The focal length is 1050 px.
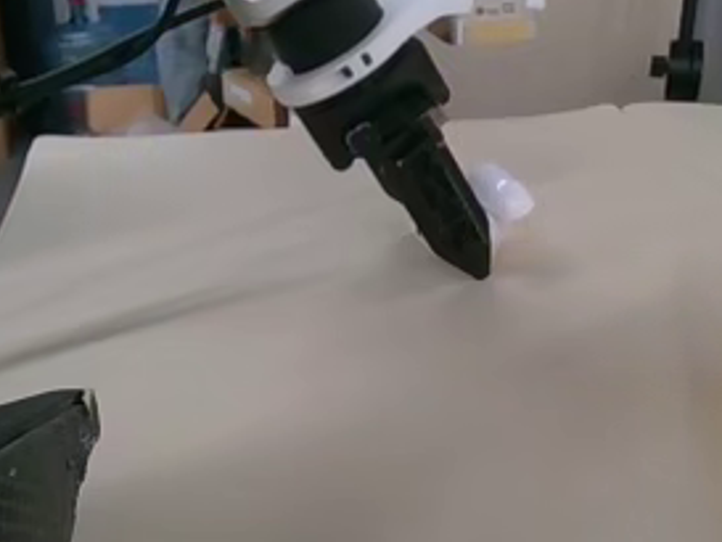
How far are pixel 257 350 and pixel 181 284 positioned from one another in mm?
83

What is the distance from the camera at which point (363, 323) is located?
17.40 inches

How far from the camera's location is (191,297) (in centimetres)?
47.5

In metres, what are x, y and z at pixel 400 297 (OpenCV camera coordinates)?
(0.018, 0.012, 0.468)

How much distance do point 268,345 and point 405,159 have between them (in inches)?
3.86

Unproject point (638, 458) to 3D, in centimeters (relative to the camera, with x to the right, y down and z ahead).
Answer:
(9.3, 6.3, 34.0)

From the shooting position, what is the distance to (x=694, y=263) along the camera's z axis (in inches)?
19.60

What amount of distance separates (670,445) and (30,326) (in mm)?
269

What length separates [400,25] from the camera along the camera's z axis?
0.429m

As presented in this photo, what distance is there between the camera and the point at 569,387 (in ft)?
1.268

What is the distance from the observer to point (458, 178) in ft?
1.506

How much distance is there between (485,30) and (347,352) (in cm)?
15.0

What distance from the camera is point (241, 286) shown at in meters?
0.484

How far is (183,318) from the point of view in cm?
45.3

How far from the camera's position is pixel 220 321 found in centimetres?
44.9

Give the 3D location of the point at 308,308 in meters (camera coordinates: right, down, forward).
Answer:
(-0.022, 0.017, 0.459)
